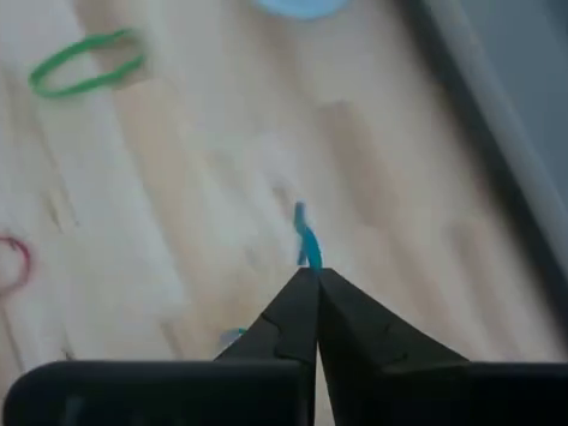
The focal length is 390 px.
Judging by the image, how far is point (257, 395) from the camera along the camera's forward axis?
3.6cm

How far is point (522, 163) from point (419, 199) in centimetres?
8.3

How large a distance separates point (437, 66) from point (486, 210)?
11.5cm

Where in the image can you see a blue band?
[306, 241]

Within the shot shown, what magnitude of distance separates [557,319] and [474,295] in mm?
67

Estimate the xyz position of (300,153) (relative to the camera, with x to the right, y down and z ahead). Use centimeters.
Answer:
(1.1, -4.1, 26.8)

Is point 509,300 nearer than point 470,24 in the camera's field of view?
Yes

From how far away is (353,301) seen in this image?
83mm

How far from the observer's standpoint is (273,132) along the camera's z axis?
26.7 cm

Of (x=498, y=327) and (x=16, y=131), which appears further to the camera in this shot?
(x=498, y=327)

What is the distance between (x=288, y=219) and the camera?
0.26m

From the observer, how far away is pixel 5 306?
0.714 ft

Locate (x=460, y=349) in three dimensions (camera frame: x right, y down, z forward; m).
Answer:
(0.118, 0.092, 0.261)

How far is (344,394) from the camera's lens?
0.252ft

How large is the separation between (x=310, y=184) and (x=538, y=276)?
0.18 metres

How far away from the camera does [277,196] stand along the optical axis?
259 millimetres

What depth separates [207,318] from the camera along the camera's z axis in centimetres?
23.6

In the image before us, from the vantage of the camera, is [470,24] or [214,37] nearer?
[214,37]
